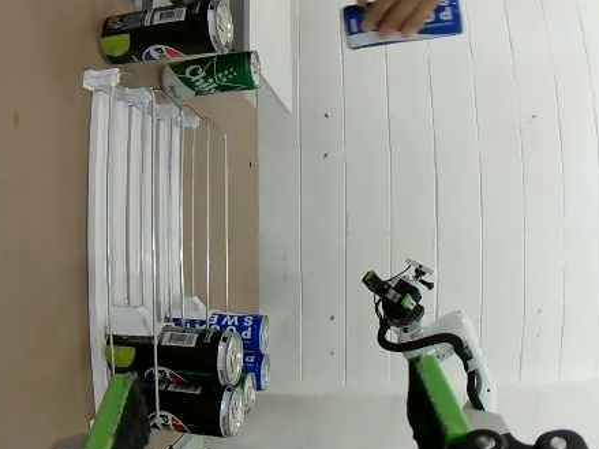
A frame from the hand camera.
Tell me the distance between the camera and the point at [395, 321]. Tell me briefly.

The point at [395, 321] sits about 103.7 cm away.

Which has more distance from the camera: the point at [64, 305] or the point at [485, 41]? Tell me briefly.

My answer is the point at [485, 41].

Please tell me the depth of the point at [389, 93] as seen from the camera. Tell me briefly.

213.3 cm, roughly.

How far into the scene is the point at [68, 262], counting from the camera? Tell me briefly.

I'd estimate 43.6 cm.

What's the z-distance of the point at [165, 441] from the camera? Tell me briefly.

It's roughly 63.0 cm from the lens.

